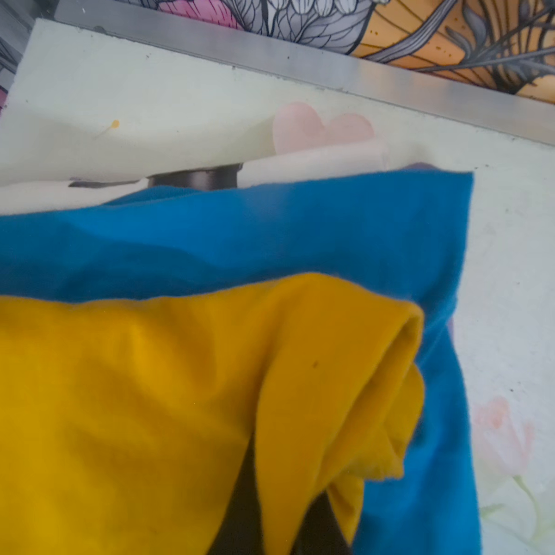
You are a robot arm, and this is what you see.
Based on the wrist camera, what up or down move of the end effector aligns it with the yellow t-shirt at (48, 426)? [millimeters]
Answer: 14 millimeters up.
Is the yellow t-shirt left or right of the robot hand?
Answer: Left.
